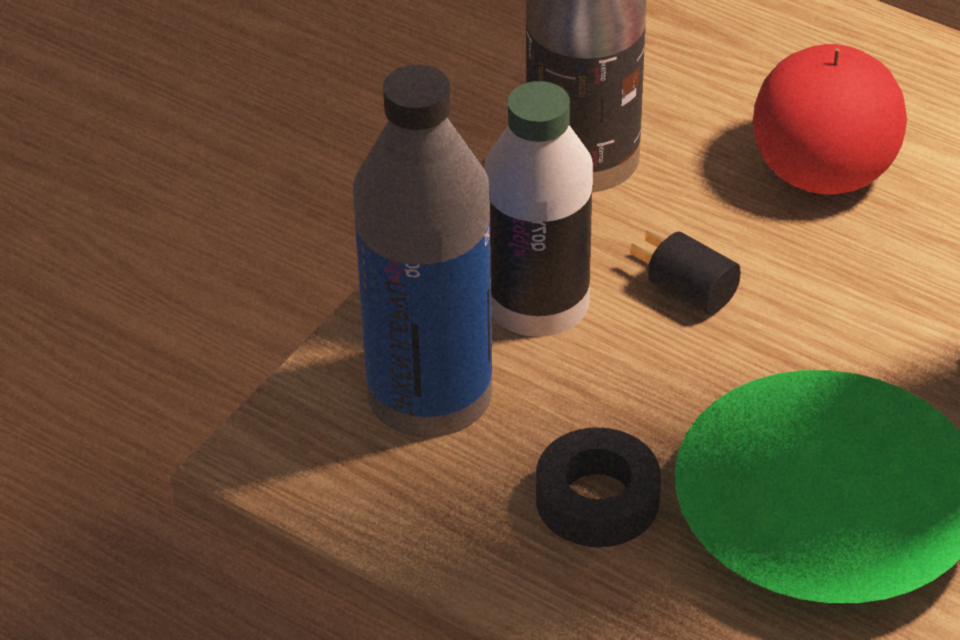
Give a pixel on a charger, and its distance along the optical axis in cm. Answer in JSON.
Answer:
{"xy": [690, 271], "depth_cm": 125.7}

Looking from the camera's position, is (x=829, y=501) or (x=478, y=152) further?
(x=478, y=152)

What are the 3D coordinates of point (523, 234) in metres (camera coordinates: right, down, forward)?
(0.022, -0.042, 1.211)

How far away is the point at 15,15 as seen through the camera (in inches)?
116.87

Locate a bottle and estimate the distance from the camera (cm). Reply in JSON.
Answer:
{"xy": [424, 263], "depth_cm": 112.8}

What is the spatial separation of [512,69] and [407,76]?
1.795m

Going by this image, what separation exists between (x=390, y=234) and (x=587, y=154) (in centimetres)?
13.8

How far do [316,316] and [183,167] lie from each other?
0.951 feet

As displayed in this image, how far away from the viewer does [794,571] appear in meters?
1.140

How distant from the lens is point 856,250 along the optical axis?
4.274 feet

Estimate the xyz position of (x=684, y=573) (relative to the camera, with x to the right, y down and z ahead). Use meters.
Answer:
(0.096, 0.119, 1.150)

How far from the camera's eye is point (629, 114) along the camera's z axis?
4.302 ft

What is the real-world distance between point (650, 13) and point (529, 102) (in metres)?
0.286

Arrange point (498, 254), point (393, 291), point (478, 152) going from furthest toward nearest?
point (478, 152) > point (498, 254) > point (393, 291)

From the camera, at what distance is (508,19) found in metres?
2.949

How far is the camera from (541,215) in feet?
3.939

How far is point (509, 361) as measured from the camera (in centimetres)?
124.9

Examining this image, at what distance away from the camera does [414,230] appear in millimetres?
1114

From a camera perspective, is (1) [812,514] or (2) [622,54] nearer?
(1) [812,514]
